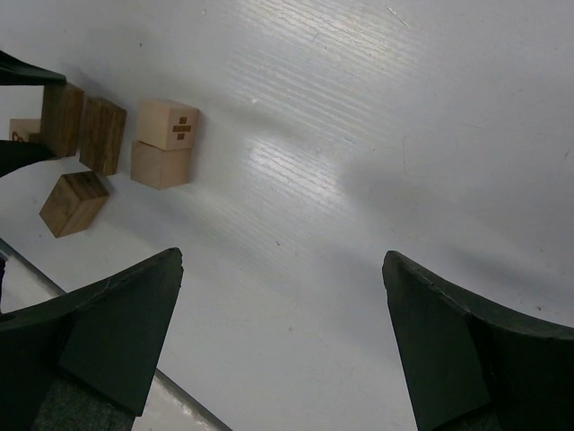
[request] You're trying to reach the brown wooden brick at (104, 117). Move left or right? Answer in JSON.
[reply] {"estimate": "left"}
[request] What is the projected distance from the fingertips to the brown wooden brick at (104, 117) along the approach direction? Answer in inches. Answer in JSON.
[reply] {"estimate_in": 6.2}
